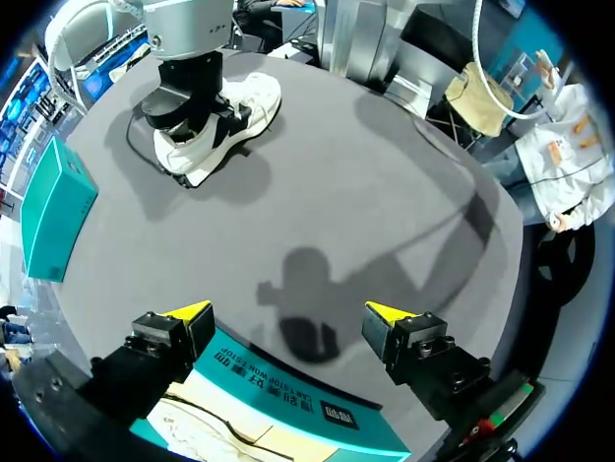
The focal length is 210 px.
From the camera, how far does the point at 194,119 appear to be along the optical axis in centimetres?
25.5

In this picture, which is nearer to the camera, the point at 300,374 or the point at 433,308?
the point at 300,374

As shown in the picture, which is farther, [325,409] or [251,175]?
[251,175]

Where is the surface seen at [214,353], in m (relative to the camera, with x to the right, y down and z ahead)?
(-0.109, 0.144, 0.197)

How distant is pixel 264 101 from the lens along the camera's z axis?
33.5cm

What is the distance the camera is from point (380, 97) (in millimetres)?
423

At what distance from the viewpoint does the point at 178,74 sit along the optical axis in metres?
0.16

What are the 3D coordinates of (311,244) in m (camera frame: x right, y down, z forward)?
(0.006, 0.021, 0.322)

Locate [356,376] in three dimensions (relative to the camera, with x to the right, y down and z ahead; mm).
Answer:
(82, 236, 271)

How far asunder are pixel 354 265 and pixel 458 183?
1.049ft

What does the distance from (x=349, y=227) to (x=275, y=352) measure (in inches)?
9.07

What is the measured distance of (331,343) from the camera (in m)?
0.28

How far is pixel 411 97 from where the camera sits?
736 millimetres

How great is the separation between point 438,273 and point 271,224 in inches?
12.26

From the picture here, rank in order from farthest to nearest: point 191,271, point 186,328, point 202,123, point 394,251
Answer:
point 394,251
point 191,271
point 202,123
point 186,328

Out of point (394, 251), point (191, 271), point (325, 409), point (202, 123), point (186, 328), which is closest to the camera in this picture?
point (186, 328)

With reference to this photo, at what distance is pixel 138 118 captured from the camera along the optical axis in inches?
14.92

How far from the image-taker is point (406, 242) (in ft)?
1.09

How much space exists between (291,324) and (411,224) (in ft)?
0.87

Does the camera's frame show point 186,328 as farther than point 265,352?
No

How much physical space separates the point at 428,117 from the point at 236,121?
170.6 centimetres

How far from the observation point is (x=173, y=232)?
0.31 meters

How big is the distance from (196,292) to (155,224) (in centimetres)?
15.3
